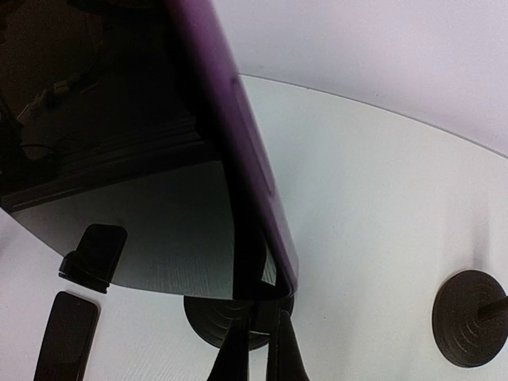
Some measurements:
Question: What left-right shift would put the TCP in line with the black phone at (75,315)?
Answer: left: 20.6 cm

Question: How far in front of the end effector tip, along its axis, is the black phone?
Answer: 10.7 cm

